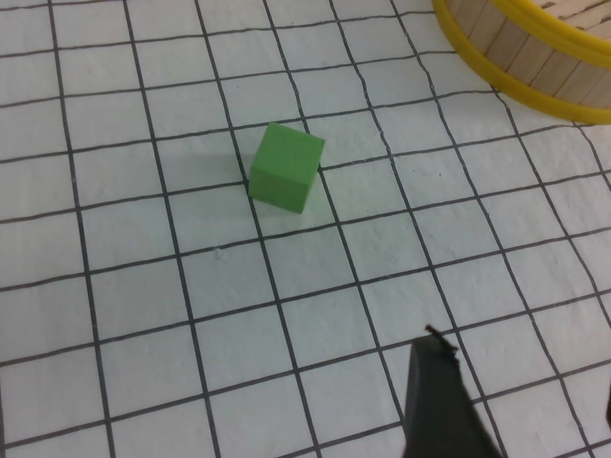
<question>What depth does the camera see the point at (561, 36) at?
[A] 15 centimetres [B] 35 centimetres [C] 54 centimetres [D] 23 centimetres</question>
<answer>B</answer>
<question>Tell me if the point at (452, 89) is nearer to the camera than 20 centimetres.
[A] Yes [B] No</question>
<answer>B</answer>
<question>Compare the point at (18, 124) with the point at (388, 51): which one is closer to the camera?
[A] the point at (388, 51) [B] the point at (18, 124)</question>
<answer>B</answer>
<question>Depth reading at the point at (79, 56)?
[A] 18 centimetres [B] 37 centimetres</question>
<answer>B</answer>
